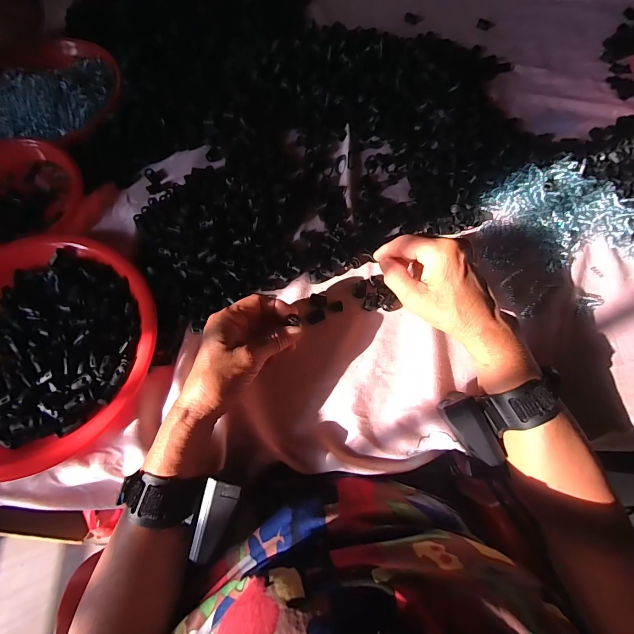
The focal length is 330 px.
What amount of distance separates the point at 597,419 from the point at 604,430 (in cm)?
1.2

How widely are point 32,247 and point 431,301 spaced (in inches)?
18.42

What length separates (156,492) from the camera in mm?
258

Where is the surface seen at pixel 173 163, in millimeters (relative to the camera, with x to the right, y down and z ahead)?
(-200, -214, 455)

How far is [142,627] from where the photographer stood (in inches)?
9.77

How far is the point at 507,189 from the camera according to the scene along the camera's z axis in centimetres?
42.5

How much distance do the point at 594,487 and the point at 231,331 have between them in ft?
1.114

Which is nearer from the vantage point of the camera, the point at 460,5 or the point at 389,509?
the point at 389,509

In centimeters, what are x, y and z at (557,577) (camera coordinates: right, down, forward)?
(19.8, 21.5, 26.9)

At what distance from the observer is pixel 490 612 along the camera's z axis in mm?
204

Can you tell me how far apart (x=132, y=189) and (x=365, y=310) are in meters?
0.349

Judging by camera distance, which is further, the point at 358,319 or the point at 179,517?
the point at 358,319

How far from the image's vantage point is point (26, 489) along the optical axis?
32.0cm

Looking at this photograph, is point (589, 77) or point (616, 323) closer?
point (616, 323)

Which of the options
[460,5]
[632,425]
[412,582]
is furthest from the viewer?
[460,5]

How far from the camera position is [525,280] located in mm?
393

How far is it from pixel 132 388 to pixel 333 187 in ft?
1.108

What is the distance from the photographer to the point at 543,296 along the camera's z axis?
38.6 centimetres

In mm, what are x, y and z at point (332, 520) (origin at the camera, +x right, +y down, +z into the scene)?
(14, 178, 285)

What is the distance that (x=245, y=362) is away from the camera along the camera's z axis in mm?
288

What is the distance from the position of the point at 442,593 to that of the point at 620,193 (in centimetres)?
48.8

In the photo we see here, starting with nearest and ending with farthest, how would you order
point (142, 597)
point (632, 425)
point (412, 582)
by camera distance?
point (412, 582) < point (142, 597) < point (632, 425)

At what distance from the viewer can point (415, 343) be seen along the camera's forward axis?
0.368 m
